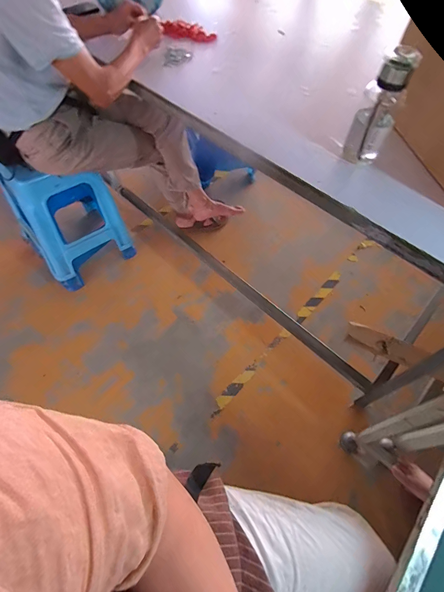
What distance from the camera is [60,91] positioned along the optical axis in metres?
0.906

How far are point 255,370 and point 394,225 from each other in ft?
2.494

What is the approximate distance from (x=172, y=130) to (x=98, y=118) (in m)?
0.260

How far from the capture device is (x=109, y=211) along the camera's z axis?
1.297 m

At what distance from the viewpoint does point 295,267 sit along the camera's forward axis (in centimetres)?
172.5

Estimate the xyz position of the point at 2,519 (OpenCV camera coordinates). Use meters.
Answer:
(-0.086, 0.087, 0.122)

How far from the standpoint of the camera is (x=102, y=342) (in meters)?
1.309

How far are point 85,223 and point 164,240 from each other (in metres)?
0.518

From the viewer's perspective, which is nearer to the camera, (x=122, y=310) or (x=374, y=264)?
(x=122, y=310)

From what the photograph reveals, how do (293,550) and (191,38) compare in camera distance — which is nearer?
(293,550)

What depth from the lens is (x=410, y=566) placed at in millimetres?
389

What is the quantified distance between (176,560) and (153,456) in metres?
0.086

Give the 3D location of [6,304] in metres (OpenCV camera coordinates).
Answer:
(-0.969, 0.036, 1.404)

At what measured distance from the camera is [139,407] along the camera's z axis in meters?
1.202

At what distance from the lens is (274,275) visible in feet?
5.721

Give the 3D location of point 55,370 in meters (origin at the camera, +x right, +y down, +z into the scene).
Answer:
(-0.655, 0.293, 1.230)

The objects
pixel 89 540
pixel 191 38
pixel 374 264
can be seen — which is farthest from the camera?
pixel 374 264

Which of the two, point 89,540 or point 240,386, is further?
point 240,386

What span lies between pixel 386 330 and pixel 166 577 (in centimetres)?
162.8

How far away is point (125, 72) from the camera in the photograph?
3.033ft

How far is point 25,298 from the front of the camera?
141.7cm

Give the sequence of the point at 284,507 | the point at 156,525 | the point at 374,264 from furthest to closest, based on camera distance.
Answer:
the point at 374,264 > the point at 284,507 > the point at 156,525

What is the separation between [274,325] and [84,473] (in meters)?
1.231
